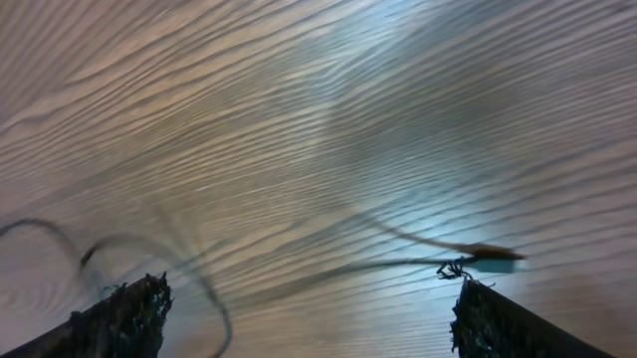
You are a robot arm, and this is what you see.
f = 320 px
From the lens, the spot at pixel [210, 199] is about 26 centimetres away.
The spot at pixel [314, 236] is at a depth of 24 centimetres.
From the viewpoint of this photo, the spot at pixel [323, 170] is 22 centimetres away.
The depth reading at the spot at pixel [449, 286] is 22 centimetres.
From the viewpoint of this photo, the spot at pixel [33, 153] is 29 centimetres away.
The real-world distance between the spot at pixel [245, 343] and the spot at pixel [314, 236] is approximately 16 centimetres.
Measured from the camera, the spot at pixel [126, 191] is 28 centimetres away.
